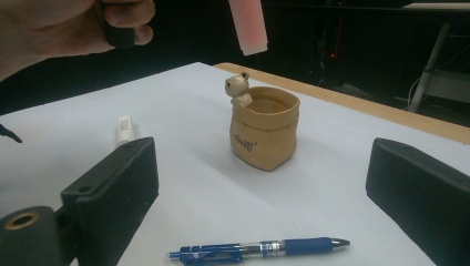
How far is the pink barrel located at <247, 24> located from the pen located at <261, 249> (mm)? around 190 mm
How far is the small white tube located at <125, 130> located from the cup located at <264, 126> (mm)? around 203 mm
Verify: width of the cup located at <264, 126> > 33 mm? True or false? true
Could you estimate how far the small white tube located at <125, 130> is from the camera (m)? around 0.338 m
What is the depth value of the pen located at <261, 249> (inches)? around 7.6 in
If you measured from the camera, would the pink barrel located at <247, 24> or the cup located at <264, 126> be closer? the pink barrel
